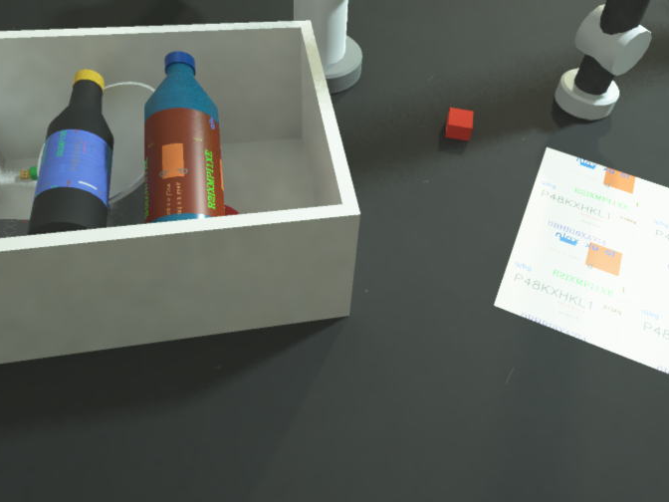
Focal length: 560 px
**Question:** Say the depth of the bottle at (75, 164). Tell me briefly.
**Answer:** Estimated at 51.5 cm.

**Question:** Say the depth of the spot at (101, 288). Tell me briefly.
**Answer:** Estimated at 49.7 cm.

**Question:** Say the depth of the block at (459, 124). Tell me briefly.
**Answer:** Estimated at 77.7 cm.

